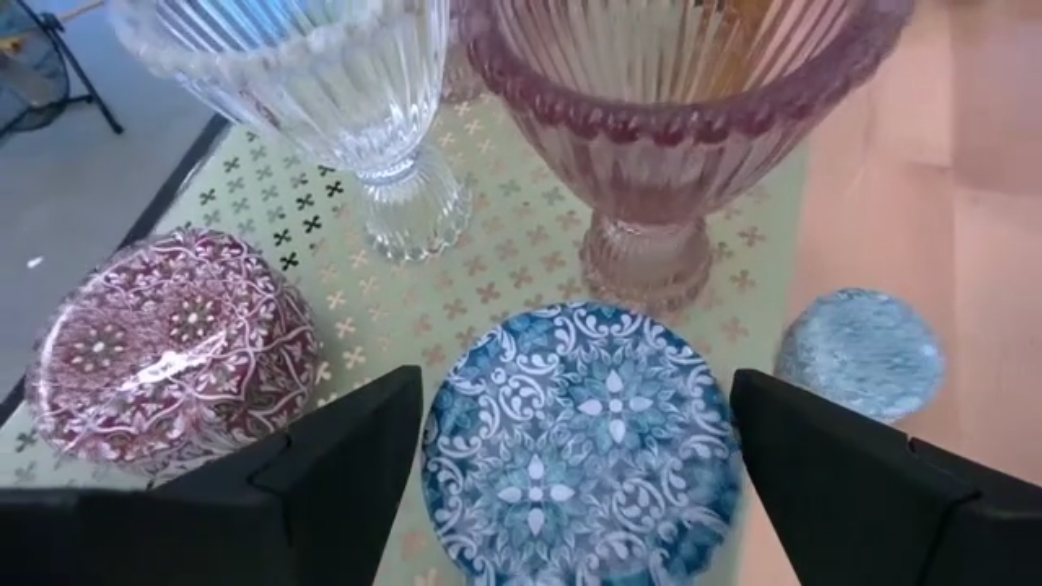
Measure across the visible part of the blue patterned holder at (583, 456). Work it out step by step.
Physical size: about 5.9 cm
Opposite edges: (424, 444), (736, 444)
Apparent size = 736 - 424 = 312 px
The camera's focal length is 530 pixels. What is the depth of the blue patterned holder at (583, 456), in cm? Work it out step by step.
Depth = focal length * physical size / apparent size = 530 * 5.9 / 312 = 10.0 cm
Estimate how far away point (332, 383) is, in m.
0.156
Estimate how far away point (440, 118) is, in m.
0.200
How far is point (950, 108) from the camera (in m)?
0.336
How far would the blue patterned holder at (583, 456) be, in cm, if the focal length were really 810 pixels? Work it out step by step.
Depth = focal length * physical size / apparent size = 810 * 5.9 / 312 = 15.3 cm
